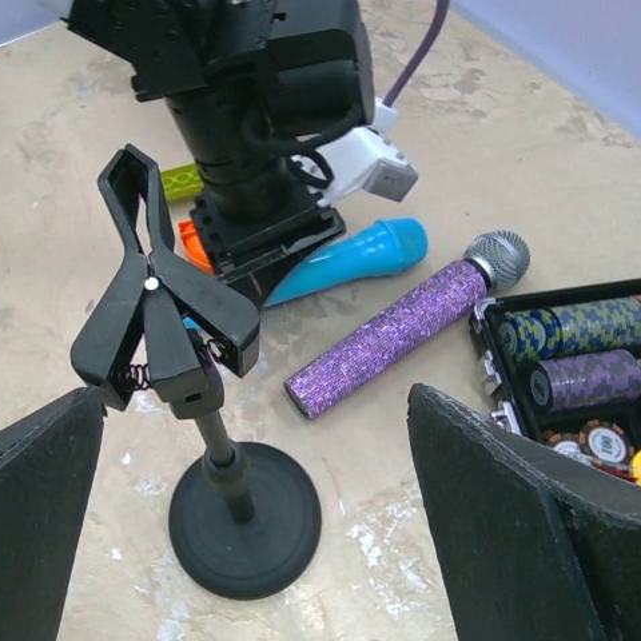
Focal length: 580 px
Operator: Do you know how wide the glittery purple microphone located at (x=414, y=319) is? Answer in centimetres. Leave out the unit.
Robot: 3.9
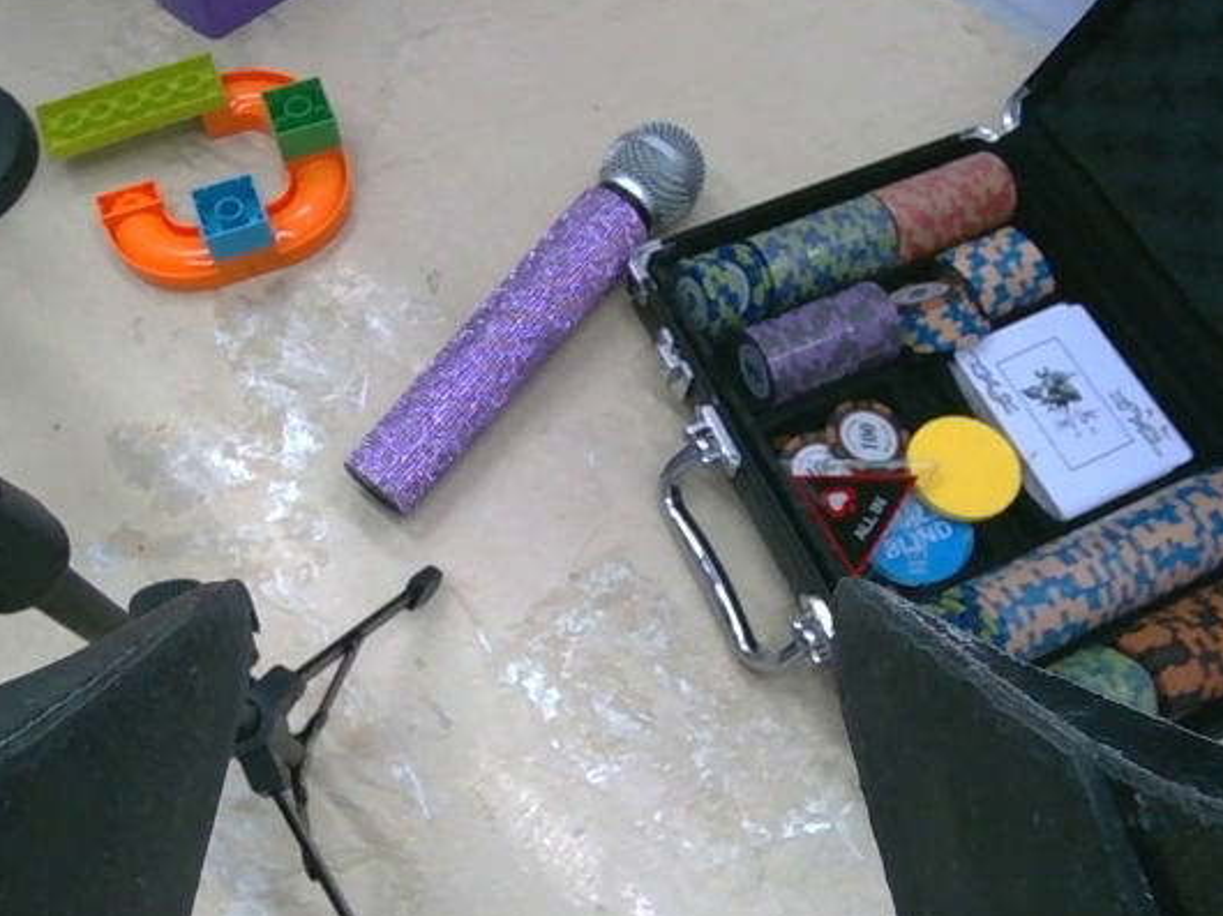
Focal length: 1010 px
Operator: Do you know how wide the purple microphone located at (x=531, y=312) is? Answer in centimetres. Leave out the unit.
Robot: 3.9
